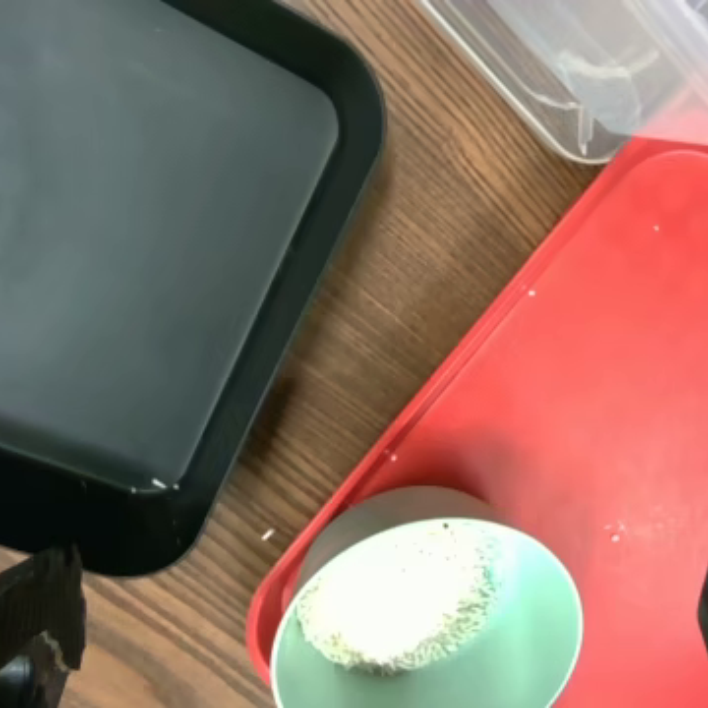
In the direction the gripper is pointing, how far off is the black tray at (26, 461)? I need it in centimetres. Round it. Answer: Approx. 12 cm
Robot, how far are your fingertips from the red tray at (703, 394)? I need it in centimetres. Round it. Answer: Approx. 23 cm
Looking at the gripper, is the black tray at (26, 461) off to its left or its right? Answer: Left
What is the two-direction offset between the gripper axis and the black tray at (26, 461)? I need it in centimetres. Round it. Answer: Left 14 cm, down 6 cm
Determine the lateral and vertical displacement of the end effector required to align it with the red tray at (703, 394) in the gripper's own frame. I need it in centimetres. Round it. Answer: Right 13 cm, down 7 cm
